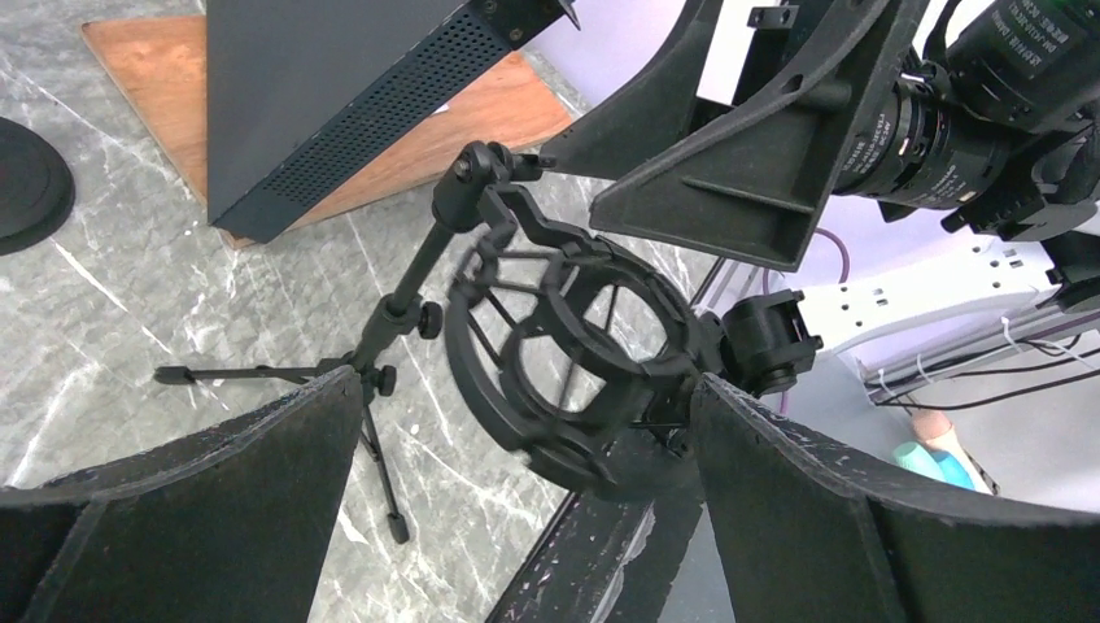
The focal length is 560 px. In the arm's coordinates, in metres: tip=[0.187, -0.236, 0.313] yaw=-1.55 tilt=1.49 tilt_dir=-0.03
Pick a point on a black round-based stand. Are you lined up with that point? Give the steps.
Black round-based stand: at (35, 178)
Going straight down, the gripper lands at: (314, 560)
Offset right in the picture ≈ -0.233 m
Offset up in the picture ≈ 0.210 m
Picture right, in the arm's axes = (cos(yaw), sin(yaw)) = (cos(-1.55), sin(-1.55)) = (0.021, -1.000)
Picture up, in the arm's axes = (-sin(yaw), cos(yaw)) = (1.000, 0.021)
Move = offset right * picture right + offset up * picture up = -0.233 * (0.021, -1.000) + 0.210 * (1.000, 0.021) = (0.205, 0.237) m
Goal = tip + move = (0.187, -0.236) + (0.205, 0.237) = (0.392, 0.001) m
Distance to move = sqrt(0.205^2 + 0.237^2) = 0.313 m
Lined up (within 0.02 m)? 0.313 >= 0.02, so no
